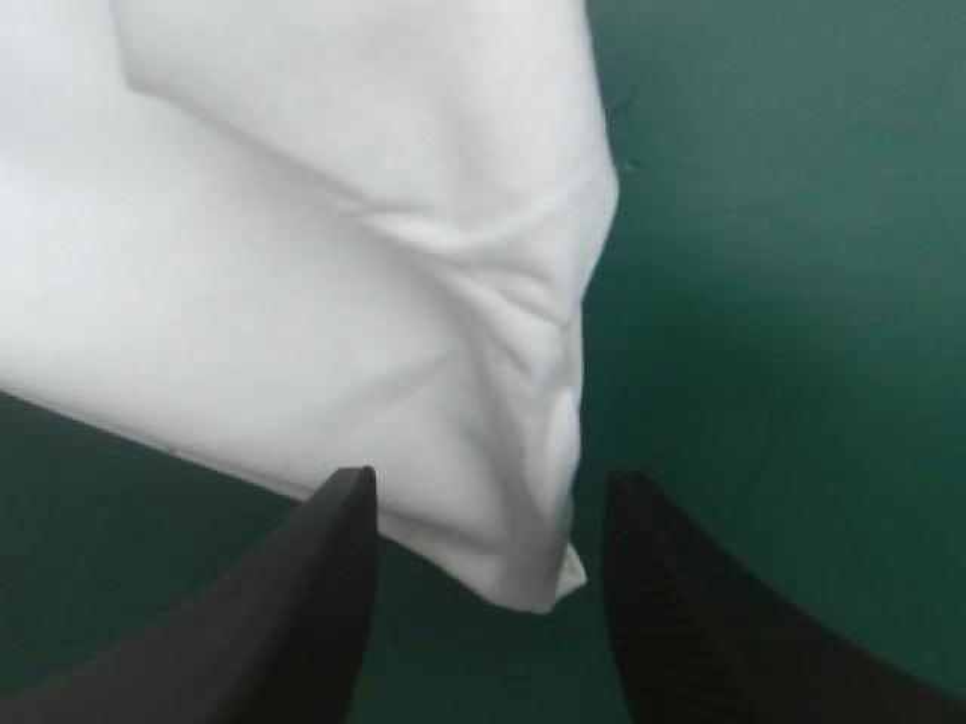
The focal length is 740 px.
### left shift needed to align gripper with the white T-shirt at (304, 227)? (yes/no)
Yes

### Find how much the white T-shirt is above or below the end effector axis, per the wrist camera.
4.1 cm up

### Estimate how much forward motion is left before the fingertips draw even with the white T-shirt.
About 3.4 cm

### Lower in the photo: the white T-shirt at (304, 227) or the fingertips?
The fingertips

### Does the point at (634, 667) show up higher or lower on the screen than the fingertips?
Lower

